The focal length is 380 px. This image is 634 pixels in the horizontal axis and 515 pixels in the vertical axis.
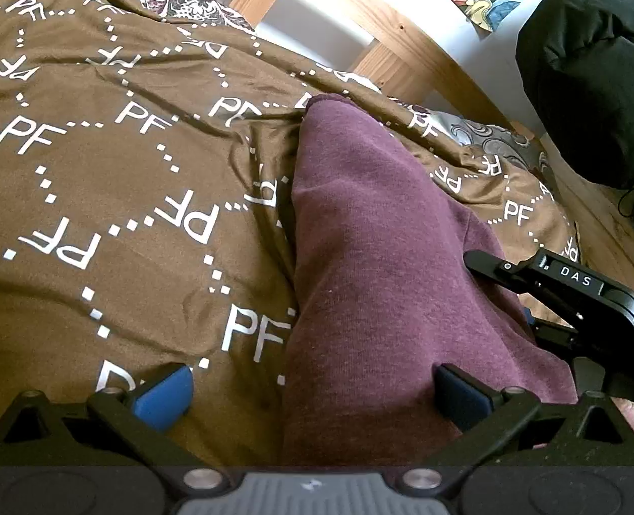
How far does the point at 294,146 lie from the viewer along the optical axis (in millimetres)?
246

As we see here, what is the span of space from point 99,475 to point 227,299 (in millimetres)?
120

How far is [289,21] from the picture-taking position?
0.410m

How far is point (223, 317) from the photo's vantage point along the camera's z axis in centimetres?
16.2

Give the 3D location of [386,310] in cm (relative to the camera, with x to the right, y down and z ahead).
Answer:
(2.7, 2.0, 14.2)

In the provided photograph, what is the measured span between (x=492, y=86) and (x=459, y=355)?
23.82 inches

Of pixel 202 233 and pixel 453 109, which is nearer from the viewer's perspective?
pixel 202 233

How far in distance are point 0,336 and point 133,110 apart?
6.06 inches

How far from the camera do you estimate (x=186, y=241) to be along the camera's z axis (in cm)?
17.1

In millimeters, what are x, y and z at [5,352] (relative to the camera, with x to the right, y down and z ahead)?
(-109, 31, 93)

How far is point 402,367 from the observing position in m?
0.128

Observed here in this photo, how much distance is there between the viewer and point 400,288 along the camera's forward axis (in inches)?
5.93

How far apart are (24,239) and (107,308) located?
0.150 ft

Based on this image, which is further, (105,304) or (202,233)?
(202,233)

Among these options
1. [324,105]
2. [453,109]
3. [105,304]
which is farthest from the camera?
[453,109]

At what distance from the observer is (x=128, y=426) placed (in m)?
0.072

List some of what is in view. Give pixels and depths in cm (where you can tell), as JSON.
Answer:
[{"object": "brown bedcover", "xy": [72, 172], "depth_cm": 14.8}, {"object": "wooden bed rail", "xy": [415, 51], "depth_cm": 45.2}, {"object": "black padded jacket", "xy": [612, 81]}, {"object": "maroon garment", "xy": [375, 252], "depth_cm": 15.9}]

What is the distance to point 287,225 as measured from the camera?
0.696ft
